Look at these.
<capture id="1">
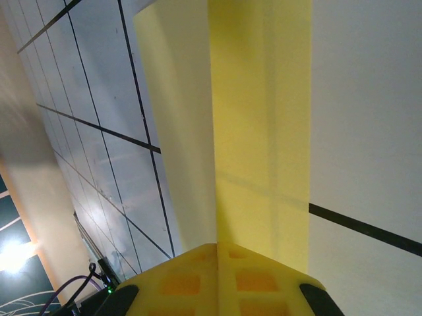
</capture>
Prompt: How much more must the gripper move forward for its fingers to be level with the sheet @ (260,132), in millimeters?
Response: 19 millimetres

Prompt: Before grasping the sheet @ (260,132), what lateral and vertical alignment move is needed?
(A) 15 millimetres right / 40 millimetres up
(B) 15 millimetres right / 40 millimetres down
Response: A

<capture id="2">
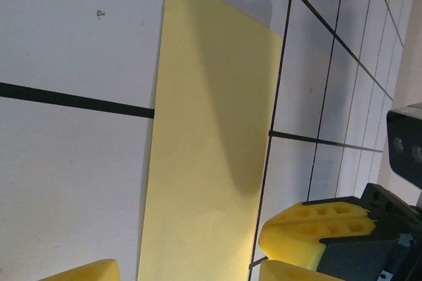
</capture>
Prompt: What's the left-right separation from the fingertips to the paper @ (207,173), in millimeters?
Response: 11 millimetres right

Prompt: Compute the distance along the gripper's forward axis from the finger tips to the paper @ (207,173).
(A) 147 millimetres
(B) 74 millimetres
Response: B

